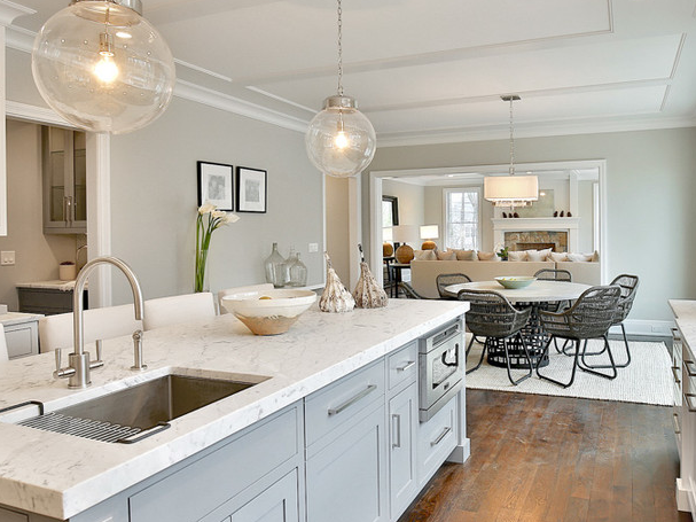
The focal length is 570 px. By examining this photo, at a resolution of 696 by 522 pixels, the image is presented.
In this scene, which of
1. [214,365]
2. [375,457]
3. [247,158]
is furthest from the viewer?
[247,158]

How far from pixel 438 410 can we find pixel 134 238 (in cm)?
305

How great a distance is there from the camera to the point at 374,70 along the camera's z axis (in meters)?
4.72

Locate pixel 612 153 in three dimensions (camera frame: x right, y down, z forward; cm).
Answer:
(323, -131, 651)

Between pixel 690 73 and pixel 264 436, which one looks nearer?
pixel 264 436

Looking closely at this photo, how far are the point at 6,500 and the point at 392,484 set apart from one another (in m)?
1.55

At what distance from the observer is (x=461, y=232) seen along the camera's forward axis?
45.1ft

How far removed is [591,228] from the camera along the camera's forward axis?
12513mm

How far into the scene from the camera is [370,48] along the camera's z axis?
4.11m

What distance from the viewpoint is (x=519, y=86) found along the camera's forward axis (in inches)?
202

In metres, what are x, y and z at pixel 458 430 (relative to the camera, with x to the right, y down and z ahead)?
(0.63, 0.96, 3.19)

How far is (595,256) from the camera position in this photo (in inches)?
298

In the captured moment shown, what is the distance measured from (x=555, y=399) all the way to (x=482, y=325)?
2.78ft

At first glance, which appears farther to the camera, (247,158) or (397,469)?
(247,158)

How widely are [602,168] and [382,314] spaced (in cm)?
502

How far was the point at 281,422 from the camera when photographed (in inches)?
62.6

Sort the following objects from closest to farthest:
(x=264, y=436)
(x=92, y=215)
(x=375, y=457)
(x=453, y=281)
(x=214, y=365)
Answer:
(x=264, y=436)
(x=214, y=365)
(x=375, y=457)
(x=92, y=215)
(x=453, y=281)

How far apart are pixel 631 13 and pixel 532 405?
109 inches

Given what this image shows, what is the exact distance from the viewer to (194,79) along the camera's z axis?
497 centimetres

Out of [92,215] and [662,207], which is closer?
[92,215]

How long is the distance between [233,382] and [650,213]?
6.15 metres

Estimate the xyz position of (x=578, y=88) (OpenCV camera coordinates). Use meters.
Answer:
(2.21, -1.65, 5.12)

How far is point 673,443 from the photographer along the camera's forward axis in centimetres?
328
